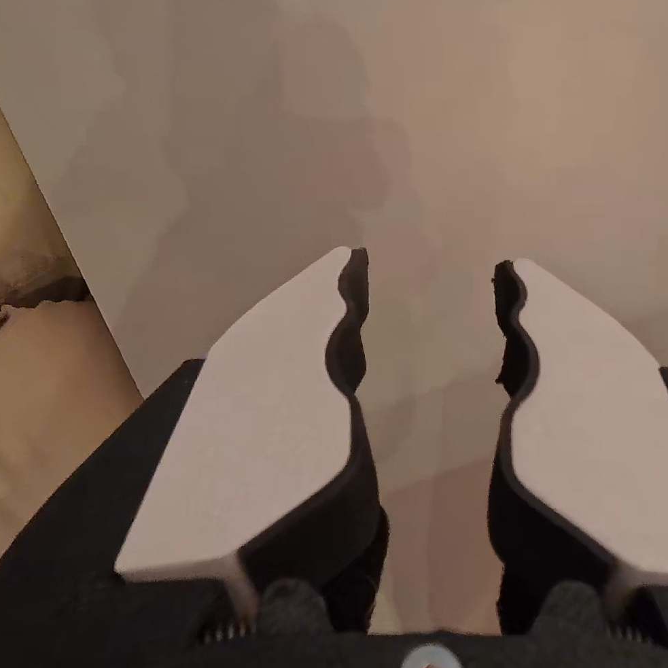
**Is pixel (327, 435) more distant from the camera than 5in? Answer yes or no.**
no

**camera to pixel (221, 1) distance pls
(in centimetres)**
27.3

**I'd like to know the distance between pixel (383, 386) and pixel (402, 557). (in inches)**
2.9

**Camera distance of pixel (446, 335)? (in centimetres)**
24.4

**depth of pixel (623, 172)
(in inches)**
9.3

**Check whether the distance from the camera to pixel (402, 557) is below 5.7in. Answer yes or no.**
no

